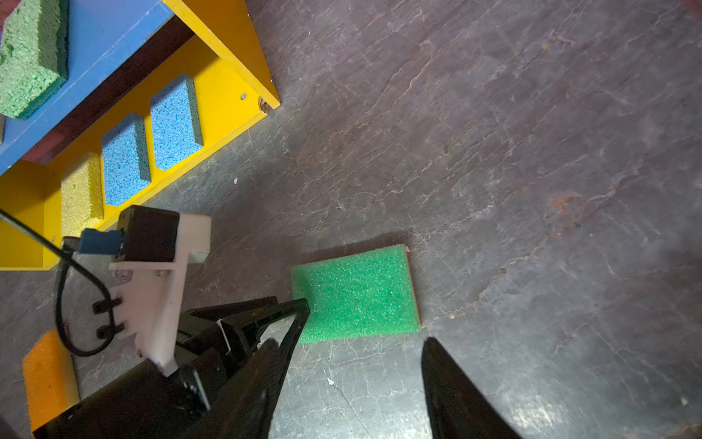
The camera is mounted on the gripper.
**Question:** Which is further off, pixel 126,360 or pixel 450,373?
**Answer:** pixel 126,360

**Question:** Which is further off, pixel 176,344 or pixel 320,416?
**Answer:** pixel 320,416

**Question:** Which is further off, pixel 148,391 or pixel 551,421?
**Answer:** pixel 551,421

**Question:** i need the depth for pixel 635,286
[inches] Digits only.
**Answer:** 6.9

